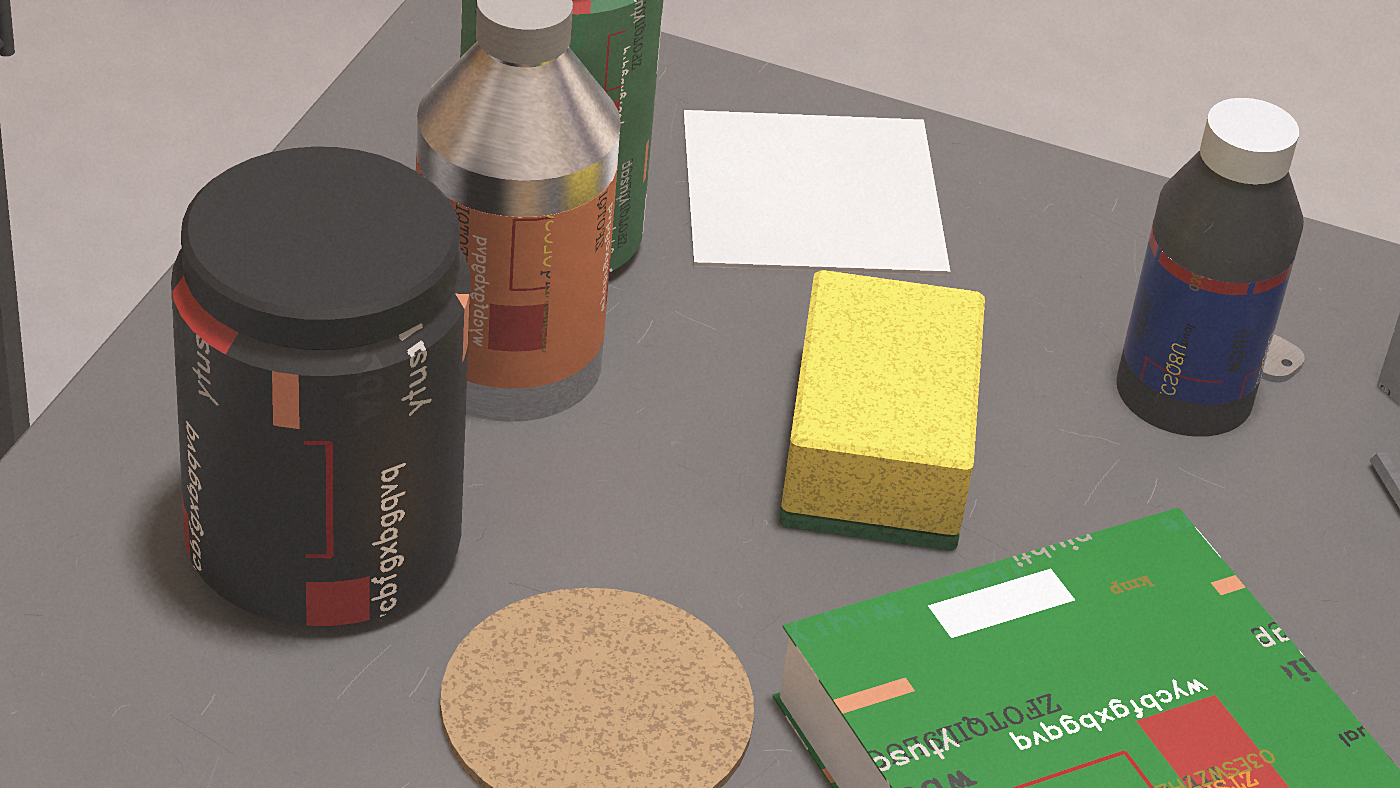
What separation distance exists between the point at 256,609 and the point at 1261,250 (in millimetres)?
346

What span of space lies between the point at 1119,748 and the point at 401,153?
38.8cm

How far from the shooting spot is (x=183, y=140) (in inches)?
97.93

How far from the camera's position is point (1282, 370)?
1013 mm

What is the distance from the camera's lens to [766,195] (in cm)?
106.7

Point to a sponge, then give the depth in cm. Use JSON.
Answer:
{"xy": [885, 411], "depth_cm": 92.4}

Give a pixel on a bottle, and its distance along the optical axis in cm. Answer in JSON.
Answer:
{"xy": [1214, 275], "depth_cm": 94.1}

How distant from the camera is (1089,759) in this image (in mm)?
827

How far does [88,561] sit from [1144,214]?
423mm

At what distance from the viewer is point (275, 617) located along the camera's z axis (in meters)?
0.877

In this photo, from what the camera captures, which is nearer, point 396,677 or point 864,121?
point 396,677

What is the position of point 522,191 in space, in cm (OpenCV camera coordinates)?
(-5.6, -6.4, 89.9)

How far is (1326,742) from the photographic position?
0.840 meters

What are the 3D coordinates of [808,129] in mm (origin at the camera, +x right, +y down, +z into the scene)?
(42, -102, 1101)

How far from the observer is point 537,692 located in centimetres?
86.7

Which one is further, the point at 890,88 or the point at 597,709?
the point at 890,88

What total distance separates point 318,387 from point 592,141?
0.469ft

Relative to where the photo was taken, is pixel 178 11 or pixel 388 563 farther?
pixel 178 11

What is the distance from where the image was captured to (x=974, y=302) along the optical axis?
97.0 centimetres
